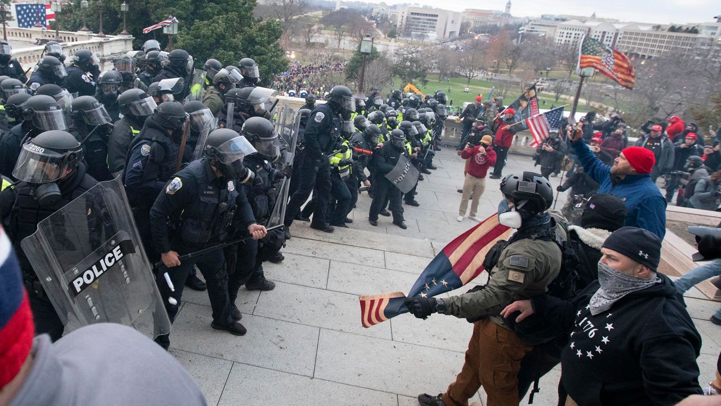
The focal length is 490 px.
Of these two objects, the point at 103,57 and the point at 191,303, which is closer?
the point at 191,303

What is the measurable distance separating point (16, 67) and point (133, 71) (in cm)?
388

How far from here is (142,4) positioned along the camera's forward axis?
2420cm

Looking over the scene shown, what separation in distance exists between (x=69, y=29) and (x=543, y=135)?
30091 mm

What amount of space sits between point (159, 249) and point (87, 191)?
87cm

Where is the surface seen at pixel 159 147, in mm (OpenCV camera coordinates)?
(-1941, -539, 4703)

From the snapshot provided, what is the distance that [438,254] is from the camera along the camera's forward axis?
3994 mm

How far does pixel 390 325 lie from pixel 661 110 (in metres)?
28.5

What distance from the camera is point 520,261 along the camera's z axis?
116 inches

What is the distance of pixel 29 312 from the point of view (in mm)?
842

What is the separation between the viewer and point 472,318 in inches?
128

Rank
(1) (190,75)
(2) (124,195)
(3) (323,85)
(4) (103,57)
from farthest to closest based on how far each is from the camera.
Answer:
(3) (323,85) → (4) (103,57) → (1) (190,75) → (2) (124,195)

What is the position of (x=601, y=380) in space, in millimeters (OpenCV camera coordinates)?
(1260, 926, 2541)

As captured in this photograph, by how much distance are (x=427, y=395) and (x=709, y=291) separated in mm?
4910

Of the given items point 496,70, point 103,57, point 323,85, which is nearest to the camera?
point 103,57

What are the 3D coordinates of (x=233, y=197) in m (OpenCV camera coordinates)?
(-1.10, -0.04, 4.23)

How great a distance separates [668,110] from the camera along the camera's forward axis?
26.5 m

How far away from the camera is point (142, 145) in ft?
15.4

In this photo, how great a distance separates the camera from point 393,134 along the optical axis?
8.73m

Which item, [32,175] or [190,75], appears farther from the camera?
[190,75]

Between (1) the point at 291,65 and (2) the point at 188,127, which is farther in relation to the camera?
(1) the point at 291,65

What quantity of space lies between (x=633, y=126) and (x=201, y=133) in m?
23.1

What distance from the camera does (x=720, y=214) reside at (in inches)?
371
